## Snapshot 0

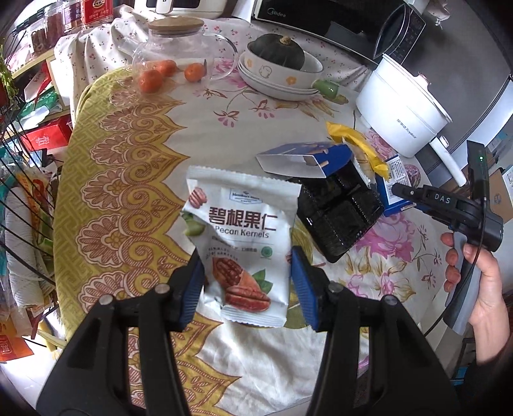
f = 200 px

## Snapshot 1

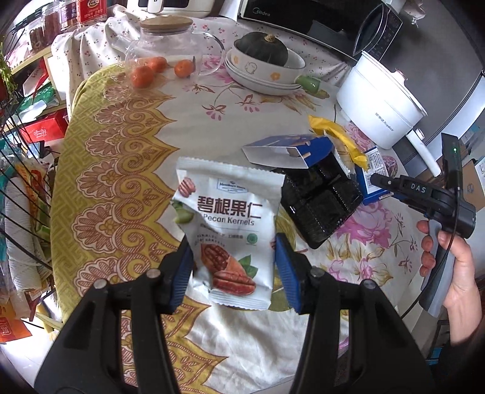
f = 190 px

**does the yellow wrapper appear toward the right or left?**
right

